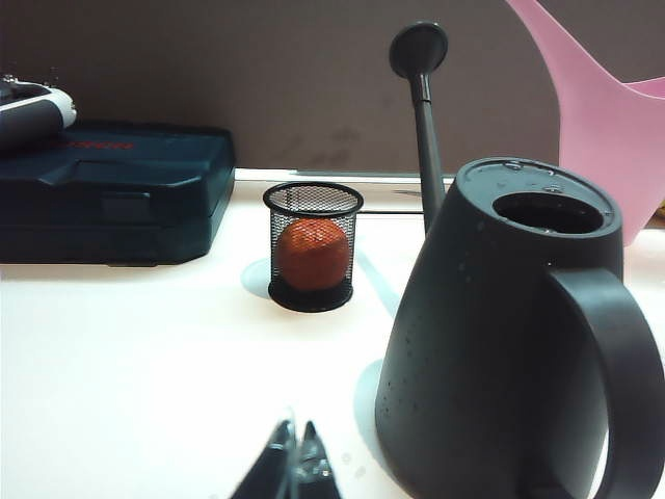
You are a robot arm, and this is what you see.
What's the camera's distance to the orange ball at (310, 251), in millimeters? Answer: 412 millimeters
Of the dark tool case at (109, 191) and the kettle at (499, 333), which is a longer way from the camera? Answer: the dark tool case
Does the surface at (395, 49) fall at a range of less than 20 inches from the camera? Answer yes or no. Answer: yes
